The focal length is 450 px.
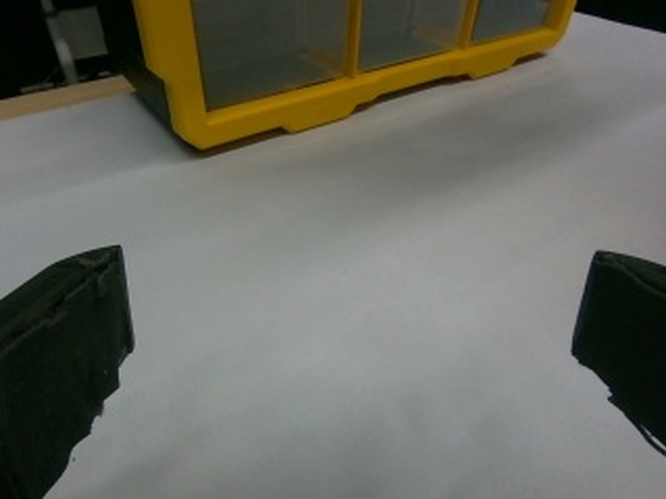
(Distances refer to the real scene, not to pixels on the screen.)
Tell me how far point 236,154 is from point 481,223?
156 mm

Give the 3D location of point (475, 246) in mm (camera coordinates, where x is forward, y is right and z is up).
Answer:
(232, 72, 2)

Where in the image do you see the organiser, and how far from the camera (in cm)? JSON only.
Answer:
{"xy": [327, 63], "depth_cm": 31.2}

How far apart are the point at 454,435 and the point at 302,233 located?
11.9 cm

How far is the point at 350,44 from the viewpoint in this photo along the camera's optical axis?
0.312 metres

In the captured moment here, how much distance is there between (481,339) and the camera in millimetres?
188

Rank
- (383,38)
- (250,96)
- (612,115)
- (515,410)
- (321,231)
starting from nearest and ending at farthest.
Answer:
(515,410) → (321,231) → (250,96) → (383,38) → (612,115)

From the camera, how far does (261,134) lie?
1.018 ft

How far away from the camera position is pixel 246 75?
0.916ft

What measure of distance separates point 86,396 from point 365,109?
313 mm

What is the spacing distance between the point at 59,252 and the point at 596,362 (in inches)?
8.80

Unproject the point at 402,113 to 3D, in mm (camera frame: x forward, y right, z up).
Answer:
(346, 53, 104)

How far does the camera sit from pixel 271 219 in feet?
0.787

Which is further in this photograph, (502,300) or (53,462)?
(502,300)

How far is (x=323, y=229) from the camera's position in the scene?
236mm

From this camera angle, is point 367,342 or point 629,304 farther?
point 367,342

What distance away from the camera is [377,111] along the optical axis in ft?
1.135

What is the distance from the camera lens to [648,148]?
322 mm
